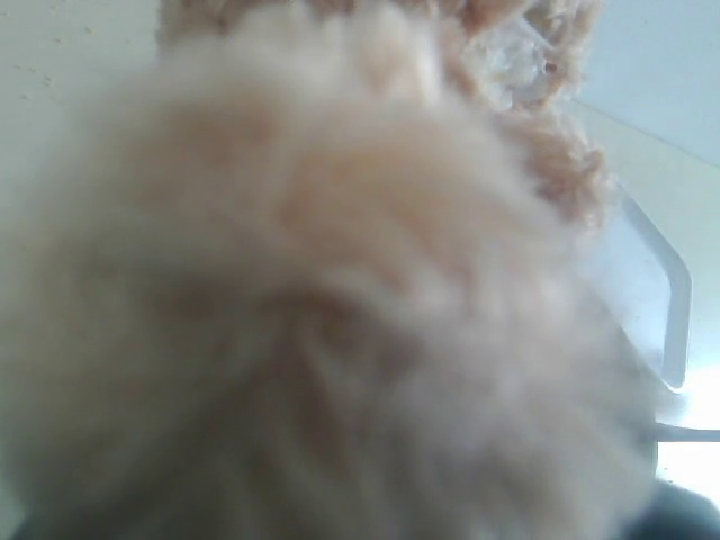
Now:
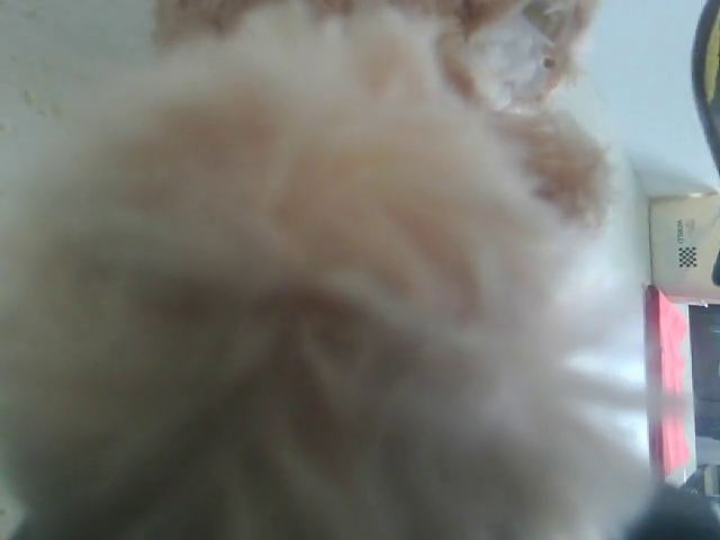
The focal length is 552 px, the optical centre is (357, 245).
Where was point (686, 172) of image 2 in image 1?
out of view
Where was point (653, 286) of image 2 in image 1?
out of view
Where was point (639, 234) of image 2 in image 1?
out of view
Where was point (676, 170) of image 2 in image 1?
out of view
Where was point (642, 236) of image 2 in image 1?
out of view
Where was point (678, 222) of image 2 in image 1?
out of view
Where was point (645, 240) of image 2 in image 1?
out of view
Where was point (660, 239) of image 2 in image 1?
out of view
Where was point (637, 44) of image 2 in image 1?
out of view
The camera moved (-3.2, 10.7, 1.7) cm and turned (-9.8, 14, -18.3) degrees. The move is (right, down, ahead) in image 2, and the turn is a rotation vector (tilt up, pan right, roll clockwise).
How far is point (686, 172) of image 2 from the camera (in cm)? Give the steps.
Same point in image 1: out of view, so can't triangulate
Depth by eye ~ 114.1 cm
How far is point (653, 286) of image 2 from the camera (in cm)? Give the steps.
Same point in image 1: out of view, so can't triangulate
Depth by eye ~ 118.5 cm
